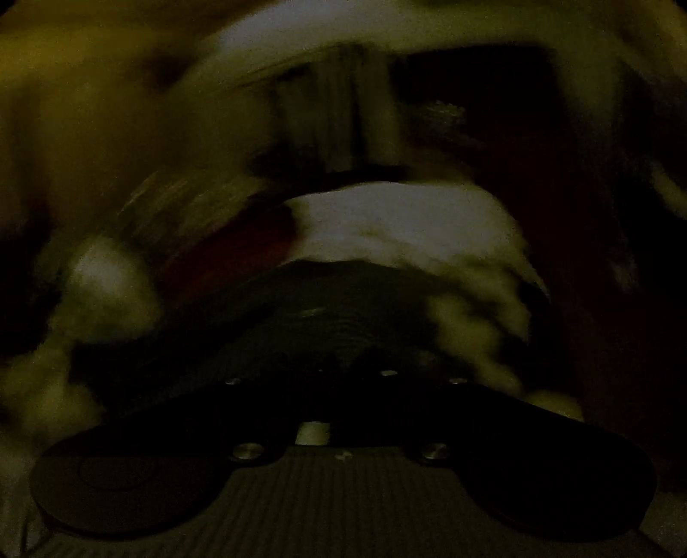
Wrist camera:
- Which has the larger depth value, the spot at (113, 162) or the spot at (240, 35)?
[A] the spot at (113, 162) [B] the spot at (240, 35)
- B
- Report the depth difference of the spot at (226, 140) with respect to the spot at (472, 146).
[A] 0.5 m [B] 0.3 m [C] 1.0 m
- A
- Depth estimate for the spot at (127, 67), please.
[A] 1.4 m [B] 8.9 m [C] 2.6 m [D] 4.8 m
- A
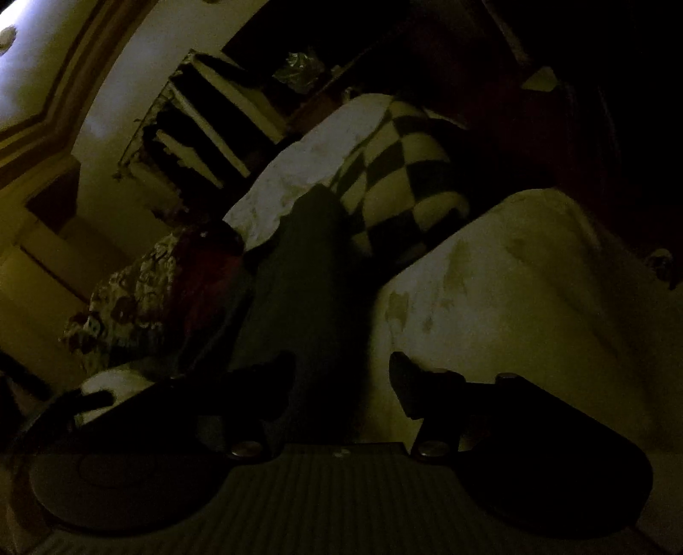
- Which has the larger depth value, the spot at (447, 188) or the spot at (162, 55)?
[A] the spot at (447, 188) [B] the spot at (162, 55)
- B
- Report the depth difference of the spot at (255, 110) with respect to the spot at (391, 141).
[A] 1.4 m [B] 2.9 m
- A
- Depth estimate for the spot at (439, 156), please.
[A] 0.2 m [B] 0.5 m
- A
